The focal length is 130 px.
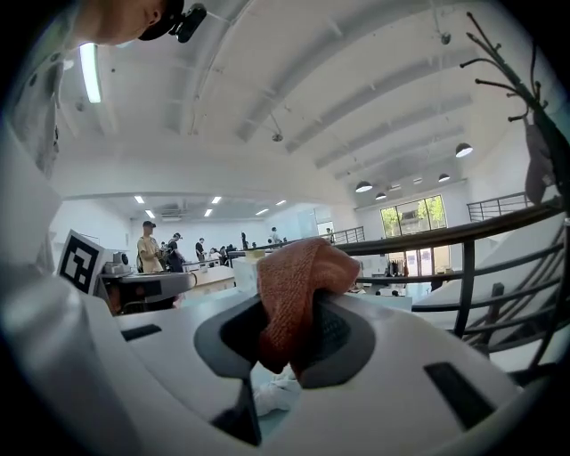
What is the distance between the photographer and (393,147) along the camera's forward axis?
134.80 inches

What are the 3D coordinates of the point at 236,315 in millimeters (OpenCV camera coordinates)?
(-28, 50, 61)

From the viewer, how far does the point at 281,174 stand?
3.783 metres

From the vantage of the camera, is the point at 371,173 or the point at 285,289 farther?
the point at 371,173

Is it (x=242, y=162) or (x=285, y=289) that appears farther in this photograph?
(x=242, y=162)

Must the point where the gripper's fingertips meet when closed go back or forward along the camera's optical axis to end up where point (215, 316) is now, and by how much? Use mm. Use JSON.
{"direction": "back", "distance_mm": 50}

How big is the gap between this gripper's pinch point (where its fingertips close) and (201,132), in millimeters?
3376

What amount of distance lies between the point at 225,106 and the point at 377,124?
376.1 cm

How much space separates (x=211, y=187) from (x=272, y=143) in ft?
6.872

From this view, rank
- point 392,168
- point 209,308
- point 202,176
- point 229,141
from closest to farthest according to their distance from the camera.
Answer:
point 209,308
point 202,176
point 229,141
point 392,168

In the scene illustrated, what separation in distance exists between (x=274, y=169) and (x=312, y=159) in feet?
5.879

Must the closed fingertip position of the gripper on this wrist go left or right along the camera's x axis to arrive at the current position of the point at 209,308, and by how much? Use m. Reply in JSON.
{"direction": "left", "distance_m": 0.037}

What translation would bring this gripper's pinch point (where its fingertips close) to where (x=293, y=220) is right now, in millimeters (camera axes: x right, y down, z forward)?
(263, -160, 5806)

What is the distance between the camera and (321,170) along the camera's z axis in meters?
5.108

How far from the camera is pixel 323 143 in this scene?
12.191 ft

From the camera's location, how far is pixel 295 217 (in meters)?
5.919

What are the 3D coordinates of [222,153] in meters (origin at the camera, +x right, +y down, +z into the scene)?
(-1.466, -1.551, 2.640)

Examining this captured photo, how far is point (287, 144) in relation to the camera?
3.730 m

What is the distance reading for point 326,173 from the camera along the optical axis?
5316mm

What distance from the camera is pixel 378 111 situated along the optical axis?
233.3 cm

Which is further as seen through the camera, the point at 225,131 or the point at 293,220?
the point at 293,220

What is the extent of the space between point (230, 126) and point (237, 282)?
124.47 inches

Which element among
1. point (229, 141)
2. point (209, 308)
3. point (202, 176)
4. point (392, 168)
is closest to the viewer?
point (209, 308)

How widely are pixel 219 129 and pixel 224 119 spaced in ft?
0.992

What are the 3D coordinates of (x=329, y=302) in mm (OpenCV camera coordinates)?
(26, 50, 75)

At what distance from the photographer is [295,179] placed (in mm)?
4119

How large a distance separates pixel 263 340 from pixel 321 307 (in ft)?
0.143
